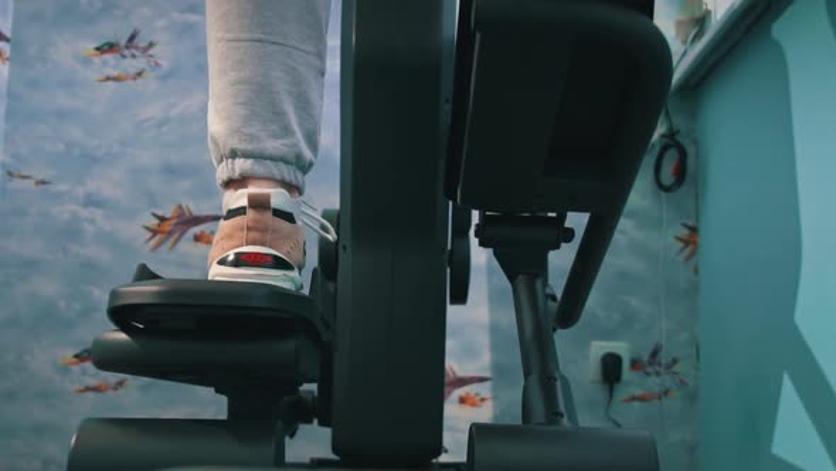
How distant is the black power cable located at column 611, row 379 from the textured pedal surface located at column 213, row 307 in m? 1.166
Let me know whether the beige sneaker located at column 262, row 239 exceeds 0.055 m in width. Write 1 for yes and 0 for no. 1
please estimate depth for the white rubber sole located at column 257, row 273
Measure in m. 0.739
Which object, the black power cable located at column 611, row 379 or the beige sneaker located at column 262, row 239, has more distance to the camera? black power cable
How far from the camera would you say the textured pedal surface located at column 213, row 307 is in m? 0.682
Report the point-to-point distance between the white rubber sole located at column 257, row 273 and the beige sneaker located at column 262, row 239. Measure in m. 0.034
